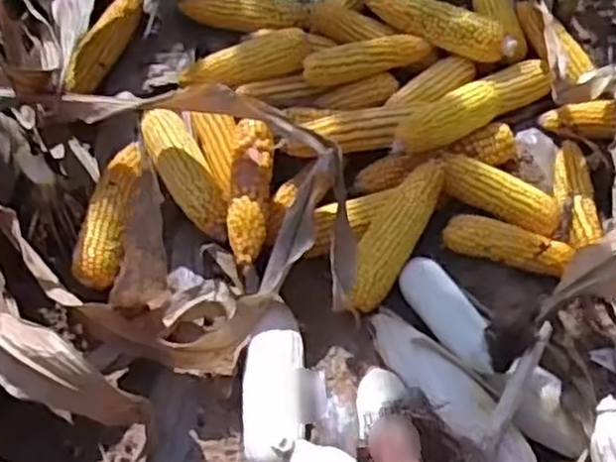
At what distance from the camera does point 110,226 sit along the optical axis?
2.822ft

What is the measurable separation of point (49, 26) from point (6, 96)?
13.6cm

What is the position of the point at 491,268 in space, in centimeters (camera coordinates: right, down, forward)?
(20.2, 4.1, 81.4)

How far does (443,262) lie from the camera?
0.837m

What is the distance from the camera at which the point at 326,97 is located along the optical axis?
0.929 m

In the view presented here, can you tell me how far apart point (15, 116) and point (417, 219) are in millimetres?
505

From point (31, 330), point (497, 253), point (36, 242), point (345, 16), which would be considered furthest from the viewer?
point (345, 16)

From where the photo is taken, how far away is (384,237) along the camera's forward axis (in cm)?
80.5

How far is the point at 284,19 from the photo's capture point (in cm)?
100.4

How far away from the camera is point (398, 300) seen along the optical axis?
80.6 cm

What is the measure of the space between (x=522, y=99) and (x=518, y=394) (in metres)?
0.415

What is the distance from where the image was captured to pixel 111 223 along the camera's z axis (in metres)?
0.861

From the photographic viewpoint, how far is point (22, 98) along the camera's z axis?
0.848 metres

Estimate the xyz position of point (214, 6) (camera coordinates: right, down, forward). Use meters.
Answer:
(-0.128, -0.309, 1.031)

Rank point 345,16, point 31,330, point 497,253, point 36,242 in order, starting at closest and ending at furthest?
1. point 31,330
2. point 497,253
3. point 36,242
4. point 345,16

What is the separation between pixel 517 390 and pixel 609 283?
0.542 feet

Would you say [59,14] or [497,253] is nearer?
[497,253]

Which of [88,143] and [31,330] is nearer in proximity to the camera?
[31,330]

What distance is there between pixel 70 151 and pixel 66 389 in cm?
38.2

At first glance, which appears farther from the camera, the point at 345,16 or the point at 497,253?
the point at 345,16

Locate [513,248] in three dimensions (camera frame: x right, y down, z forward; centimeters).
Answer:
(22.2, 1.9, 79.7)

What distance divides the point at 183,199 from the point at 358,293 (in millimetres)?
235

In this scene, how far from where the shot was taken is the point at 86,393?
71.9 centimetres
